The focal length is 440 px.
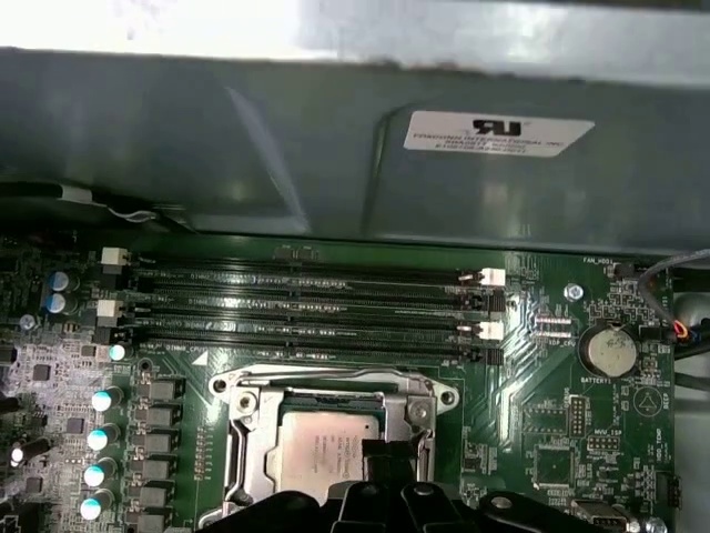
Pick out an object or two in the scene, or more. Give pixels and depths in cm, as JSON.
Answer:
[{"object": "grey case wall", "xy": [333, 146], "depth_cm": 8.8}, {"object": "coin battery", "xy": [608, 349], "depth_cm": 17.8}, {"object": "cpu cover", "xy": [333, 386], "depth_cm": 17.9}]

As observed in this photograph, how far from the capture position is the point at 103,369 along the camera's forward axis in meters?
0.18

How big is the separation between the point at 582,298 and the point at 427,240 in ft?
0.24

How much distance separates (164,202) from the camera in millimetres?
156

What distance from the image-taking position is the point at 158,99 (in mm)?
74

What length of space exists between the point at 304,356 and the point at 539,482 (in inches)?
4.33

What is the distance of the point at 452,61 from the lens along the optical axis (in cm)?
3.9

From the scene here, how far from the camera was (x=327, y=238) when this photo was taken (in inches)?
7.29

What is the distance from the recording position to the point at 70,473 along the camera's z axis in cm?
17.7

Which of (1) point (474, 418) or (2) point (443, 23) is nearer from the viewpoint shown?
(2) point (443, 23)

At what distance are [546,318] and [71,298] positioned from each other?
0.20m

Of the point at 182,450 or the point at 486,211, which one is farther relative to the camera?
the point at 182,450

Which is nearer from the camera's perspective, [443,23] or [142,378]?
[443,23]

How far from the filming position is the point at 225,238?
18.6 centimetres

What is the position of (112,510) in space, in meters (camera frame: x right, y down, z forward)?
(-0.099, 0.097, 0.176)

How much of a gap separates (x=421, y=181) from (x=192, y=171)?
60mm

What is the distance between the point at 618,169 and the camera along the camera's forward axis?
0.295 feet

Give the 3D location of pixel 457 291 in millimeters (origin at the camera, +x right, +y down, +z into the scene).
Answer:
(42, 8, 182)
